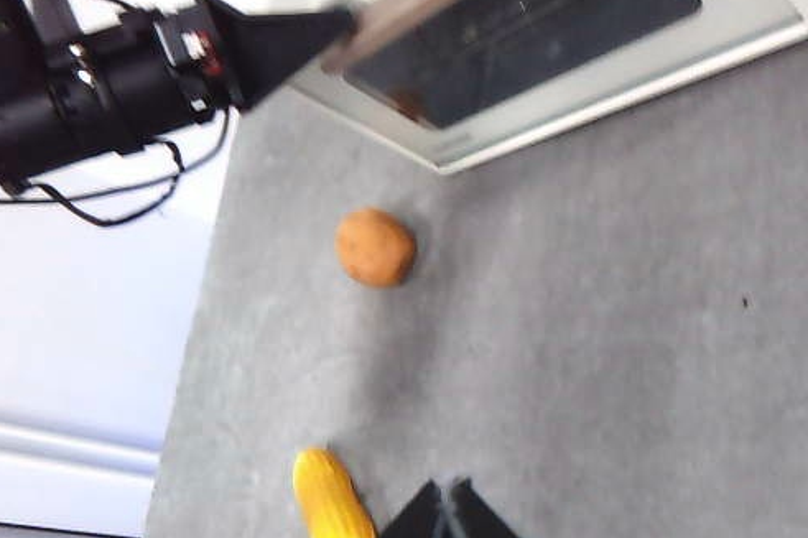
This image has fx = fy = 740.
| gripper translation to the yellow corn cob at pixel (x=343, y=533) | 8 cm left; 26 cm down; 36 cm forward |
